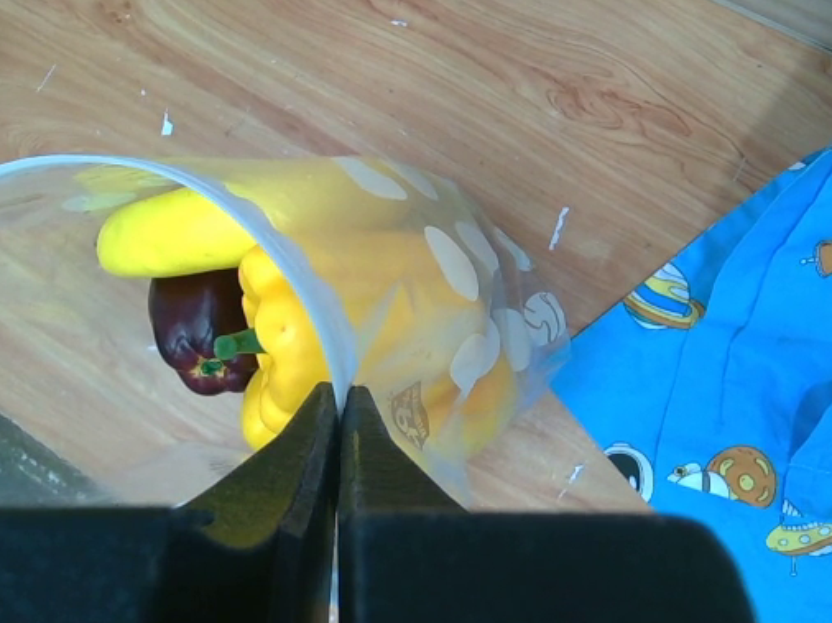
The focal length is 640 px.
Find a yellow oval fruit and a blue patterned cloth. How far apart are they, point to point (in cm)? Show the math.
Yellow oval fruit: pixel (175, 232), depth: about 24.3 cm
Blue patterned cloth: pixel (739, 383), depth: about 35.0 cm
Offset in the image plane: about 28.6 cm
Depth offset = 35.0 - 24.3 = 10.7 cm
Total distance = sqrt(offset in the image plane^2 + depth offset^2) = sqrt(28.6^2 + 10.7^2) = 30.5 cm
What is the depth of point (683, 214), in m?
0.359
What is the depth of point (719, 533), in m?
0.357
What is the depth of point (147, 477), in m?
0.416
